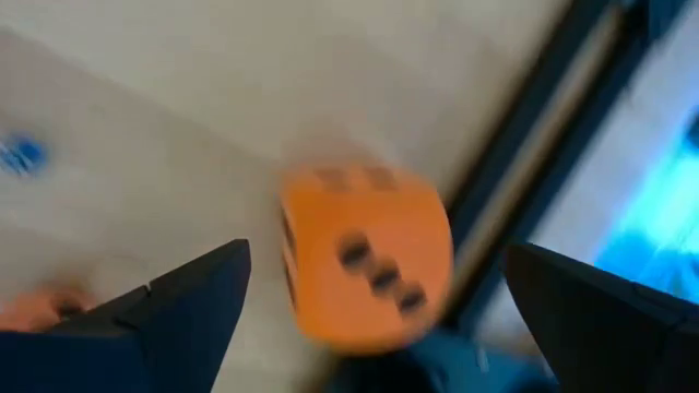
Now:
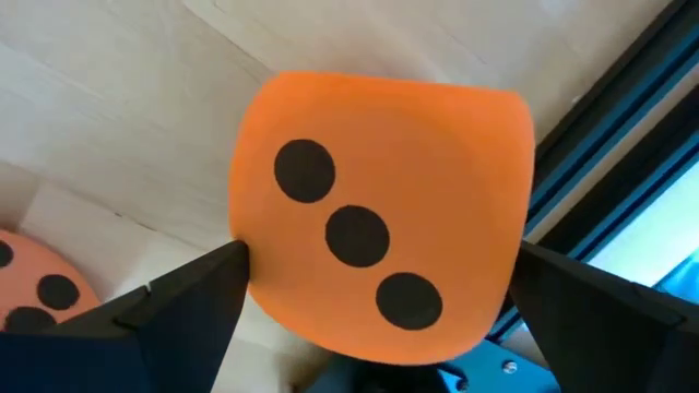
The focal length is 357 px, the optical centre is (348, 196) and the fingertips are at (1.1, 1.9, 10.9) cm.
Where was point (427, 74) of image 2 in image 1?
[371, 149]
